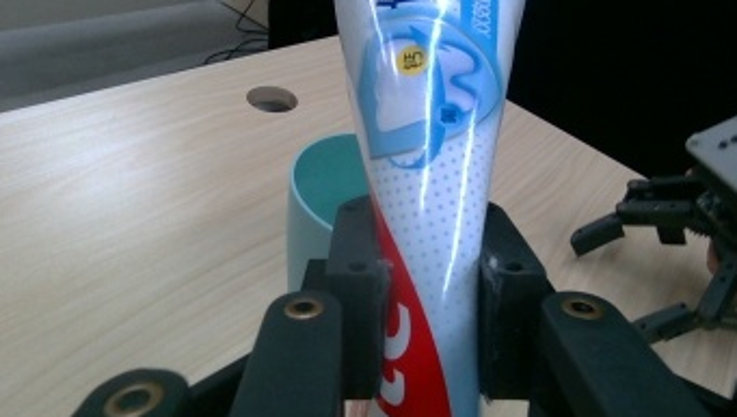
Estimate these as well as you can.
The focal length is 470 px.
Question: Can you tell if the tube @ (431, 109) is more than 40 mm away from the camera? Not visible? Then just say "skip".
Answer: yes

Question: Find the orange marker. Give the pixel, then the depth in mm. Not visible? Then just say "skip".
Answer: skip

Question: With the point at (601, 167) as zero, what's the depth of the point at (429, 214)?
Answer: roughly -419 mm

